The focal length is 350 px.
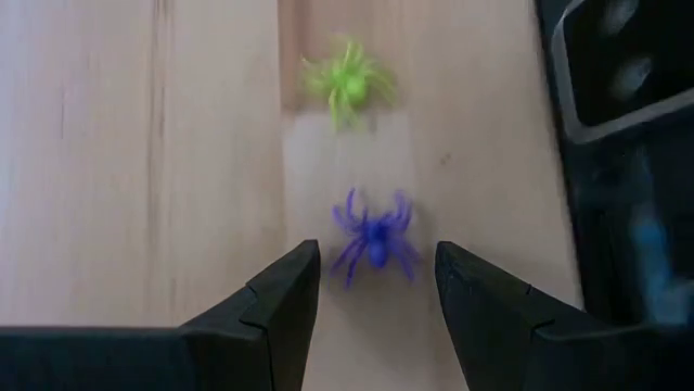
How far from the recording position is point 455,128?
0.123 metres

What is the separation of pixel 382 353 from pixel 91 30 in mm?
148

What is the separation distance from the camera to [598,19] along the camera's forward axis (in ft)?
0.328

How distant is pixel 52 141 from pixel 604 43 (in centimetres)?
17.4

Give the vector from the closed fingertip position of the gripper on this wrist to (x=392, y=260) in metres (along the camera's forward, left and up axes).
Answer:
(0.006, -0.004, -0.001)

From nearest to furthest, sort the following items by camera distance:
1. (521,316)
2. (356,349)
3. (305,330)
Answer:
1. (521,316)
2. (305,330)
3. (356,349)

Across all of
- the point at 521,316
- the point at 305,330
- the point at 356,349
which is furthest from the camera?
the point at 356,349

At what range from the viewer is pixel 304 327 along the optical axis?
8.4 cm

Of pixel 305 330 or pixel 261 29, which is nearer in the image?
pixel 305 330

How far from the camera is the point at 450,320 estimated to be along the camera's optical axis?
94mm

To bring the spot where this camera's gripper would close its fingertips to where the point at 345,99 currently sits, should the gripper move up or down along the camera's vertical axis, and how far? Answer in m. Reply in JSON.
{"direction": "up", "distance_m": 0.054}

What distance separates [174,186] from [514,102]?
0.122 meters

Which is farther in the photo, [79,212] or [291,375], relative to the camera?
[79,212]

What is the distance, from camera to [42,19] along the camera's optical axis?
122mm

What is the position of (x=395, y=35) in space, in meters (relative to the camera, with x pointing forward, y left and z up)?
(0.128, -0.017, 0.059)

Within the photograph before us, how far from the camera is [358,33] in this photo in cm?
12.7

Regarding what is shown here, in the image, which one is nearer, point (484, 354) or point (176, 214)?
point (484, 354)

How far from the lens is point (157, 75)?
121 millimetres

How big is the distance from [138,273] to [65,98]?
0.065 m

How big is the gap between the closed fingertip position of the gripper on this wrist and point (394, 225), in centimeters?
1.4

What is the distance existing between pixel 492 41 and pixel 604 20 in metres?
0.037

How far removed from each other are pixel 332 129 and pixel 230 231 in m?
0.048

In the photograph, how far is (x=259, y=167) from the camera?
0.118 metres

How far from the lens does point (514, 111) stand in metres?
0.125

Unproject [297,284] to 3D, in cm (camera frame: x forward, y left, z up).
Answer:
(7.6, 1.1, -1.8)

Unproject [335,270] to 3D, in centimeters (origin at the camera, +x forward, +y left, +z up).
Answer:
(11.4, 0.4, -2.3)

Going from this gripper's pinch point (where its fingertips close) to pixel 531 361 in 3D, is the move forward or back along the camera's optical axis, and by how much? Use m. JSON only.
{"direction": "back", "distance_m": 0.048}
